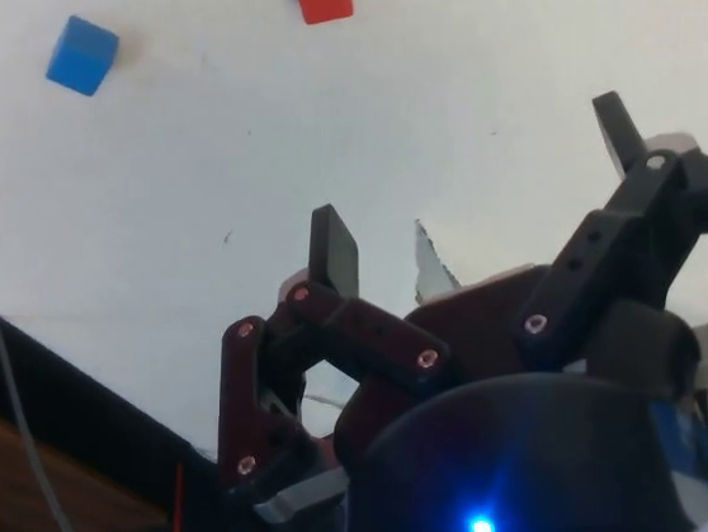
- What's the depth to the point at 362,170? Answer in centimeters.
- 57.6 cm from the camera.
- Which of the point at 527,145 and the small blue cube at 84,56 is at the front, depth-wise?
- It looks like the small blue cube at 84,56 is nearer.
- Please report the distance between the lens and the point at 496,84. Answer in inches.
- 20.5 in, roughly.
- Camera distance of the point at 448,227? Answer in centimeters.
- It's 63.5 cm away.
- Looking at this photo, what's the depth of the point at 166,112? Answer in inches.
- Maybe 20.5 in.
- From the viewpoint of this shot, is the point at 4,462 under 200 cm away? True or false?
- True.
